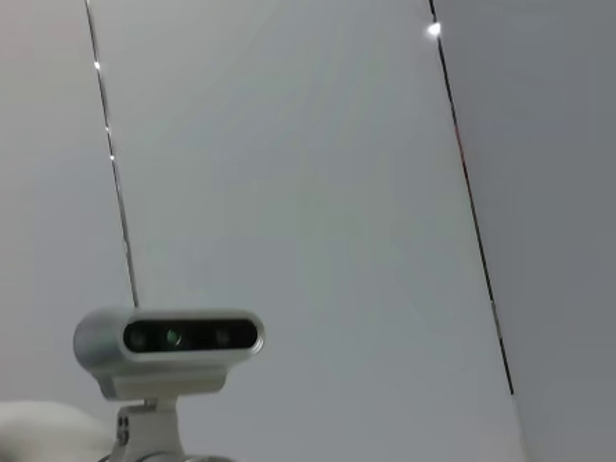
camera-to-pixel <583, 115> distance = 80.0cm
measured depth of pixel <595, 299> = 82.1cm
pixel <389, 421> camera distance = 92.7cm
pixel <511, 125> depth estimate = 90.5cm
pixel <267, 204> z distance from camera = 91.9cm
range to pixel <274, 367> = 89.7cm
camera-to-pixel <569, 105> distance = 81.7cm
